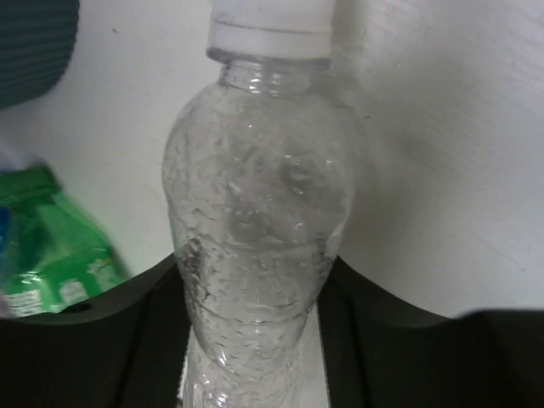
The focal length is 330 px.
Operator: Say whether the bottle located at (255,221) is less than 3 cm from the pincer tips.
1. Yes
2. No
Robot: 2
